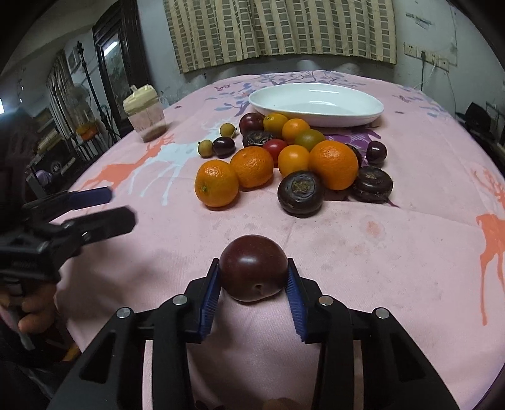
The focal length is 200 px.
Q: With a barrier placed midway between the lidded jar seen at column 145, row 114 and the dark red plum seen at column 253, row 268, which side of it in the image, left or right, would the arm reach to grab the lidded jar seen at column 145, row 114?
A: left
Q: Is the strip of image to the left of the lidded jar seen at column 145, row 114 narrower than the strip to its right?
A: yes
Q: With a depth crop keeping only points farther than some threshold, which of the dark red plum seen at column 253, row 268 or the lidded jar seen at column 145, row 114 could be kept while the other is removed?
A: the lidded jar
